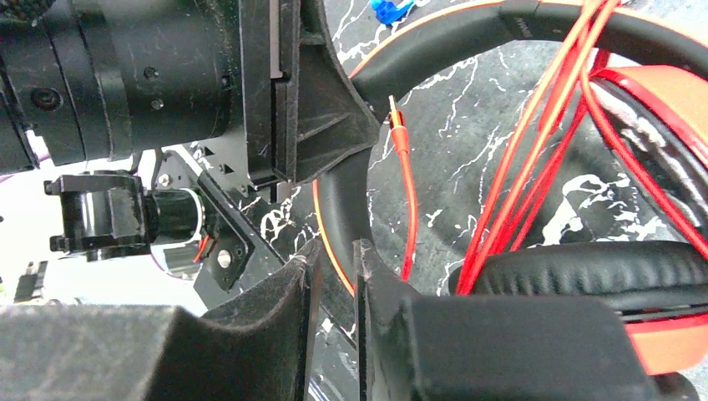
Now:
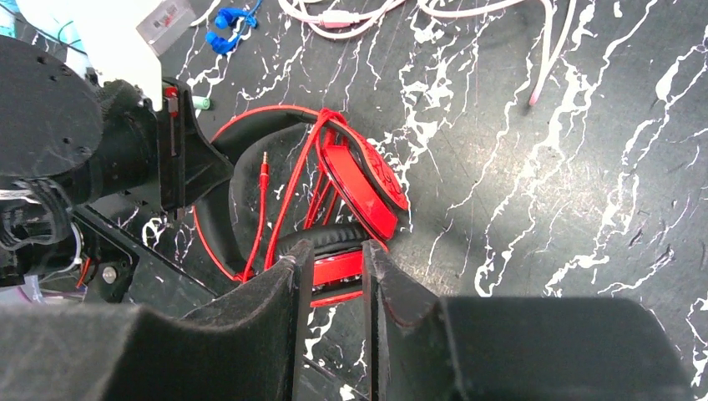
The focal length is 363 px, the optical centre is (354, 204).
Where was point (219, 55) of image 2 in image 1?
[382, 25]
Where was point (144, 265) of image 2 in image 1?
[259, 257]
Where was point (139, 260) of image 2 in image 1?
[254, 250]
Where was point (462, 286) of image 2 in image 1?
out of view
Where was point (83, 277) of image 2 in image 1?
[200, 254]
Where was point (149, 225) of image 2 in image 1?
[269, 217]
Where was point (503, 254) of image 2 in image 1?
out of view
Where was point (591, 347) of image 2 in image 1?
on the gripper
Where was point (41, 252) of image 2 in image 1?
[165, 225]
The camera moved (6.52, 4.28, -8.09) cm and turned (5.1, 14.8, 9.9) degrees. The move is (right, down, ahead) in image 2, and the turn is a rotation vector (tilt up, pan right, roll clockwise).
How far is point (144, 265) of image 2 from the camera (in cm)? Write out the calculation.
Match in image 1: (259, 257)
Lens distortion: small
With the camera's turn undone = (259, 257) rotated by (-5.1, -14.8, -9.9) degrees = (162, 325)
Parallax in y = 325 - 265 = 60 px
Pixels from centre = 325 - 204 = 121 px
Depth = (focal length * move down - pixels from centre * move ahead) / parallax = (363 * 4.28 - 121 * (-8.09)) / 60 = (1553.64 - (-978.89)) / 60 = 2532.53 / 60 = 42.2 cm
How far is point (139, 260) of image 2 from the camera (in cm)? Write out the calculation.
Match in image 1: (254, 250)
Lens distortion: small
With the camera's turn undone = (254, 250) rotated by (-5.1, -14.8, -9.9) degrees = (154, 318)
Parallax in y = 318 - 260 = 58 px
Pixels from centre = 318 - 204 = 114 px
Depth = (focal length * move down - pixels from centre * move ahead) / parallax = (363 * 4.28 - 114 * (-8.09)) / 58 = (1553.64 - (-922.26)) / 58 = 2475.9 / 58 = 42.7 cm
